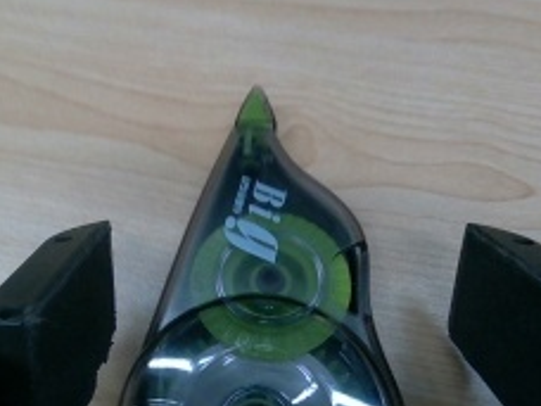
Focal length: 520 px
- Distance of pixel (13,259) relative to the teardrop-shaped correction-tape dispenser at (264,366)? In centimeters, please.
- approx. 6.5 centimeters
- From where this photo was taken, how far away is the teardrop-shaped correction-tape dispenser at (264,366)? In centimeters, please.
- approx. 8.9 centimeters
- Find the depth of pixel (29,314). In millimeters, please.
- approx. 61 millimeters
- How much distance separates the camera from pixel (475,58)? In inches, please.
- approx. 6.0 inches
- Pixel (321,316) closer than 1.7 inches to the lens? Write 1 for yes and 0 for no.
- 0
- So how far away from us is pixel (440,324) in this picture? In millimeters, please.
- approx. 110 millimeters
